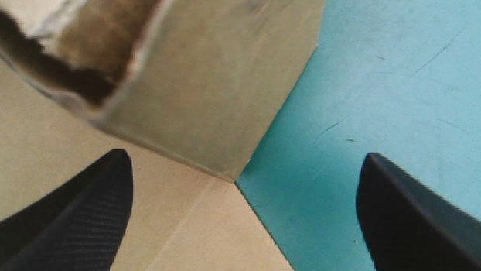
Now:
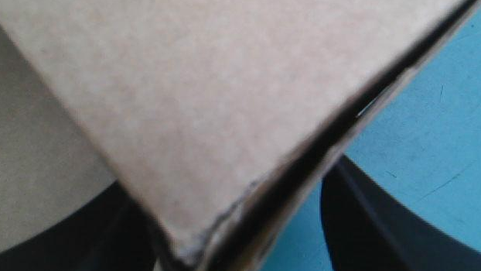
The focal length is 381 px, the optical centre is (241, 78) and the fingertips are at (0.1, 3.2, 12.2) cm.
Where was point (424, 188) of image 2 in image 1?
[414, 64]
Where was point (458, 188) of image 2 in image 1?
[450, 57]
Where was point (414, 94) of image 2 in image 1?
out of view
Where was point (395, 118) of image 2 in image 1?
[377, 3]
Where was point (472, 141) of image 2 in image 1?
[459, 9]
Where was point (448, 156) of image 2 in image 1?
[435, 29]
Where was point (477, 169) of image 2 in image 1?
[467, 37]
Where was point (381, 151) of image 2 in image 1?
[367, 37]
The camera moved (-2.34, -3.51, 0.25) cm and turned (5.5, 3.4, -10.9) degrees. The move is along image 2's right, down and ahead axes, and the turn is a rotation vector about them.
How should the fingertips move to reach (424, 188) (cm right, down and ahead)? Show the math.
In image 1: (414, 64)
Lens distortion: small
Corrected for the turn = (414, 64) rotated by (-5.5, -3.4, 10.9) degrees = (384, 131)
Disparity in y = 131 − 188 = -57 px
Pixels from centre = 131 − 78 = 53 px
Depth = (focal length × move down − pixels from centre × move ahead) / disparity = (381 × (-3.51) − 53 × 0.25) / (-57) = (-1337.31 − 13.25) / (-57) = -1350.56 / (-57) = 23.7 cm
Right of the camera ≈ 11.2 cm
Down from the camera ≈ 6.8 cm
From the fingertips = (right, down, depth) − fingertips = (11.2, 6.8, 23.7) − (0.1, 3.2, 12.2) = (11.1, 3.6, 11.5) cm
If I closed now, would that point be between the fingertips? no
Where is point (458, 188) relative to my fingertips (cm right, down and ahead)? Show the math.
In image 1: (450, 57)
Lens distortion: small
Corrected for the turn = (450, 57) rotated by (-5.5, -3.4, 10.9) degrees = (419, 130)
Disparity in y = 130 − 188 = -58 px
Pixels from centre = 130 − 78 = 52 px
Depth = (focal length × move down − pixels from centre × move ahead) / disparity = (381 × (-3.51) − 52 × 0.25) / (-58) = (-1337.31 − 13) / (-58) = -1350.31 / (-58) = 23.3 cm
Right of the camera ≈ 13.1 cm
Down from the camera ≈ 6.7 cm
From the fingertips = (right, down, depth) − fingertips = (13.1, 6.7, 23.3) − (0.1, 3.2, 12.2) = (13.0, 3.5, 11.1) cm
If I closed now, would that point be between the fingertips? no
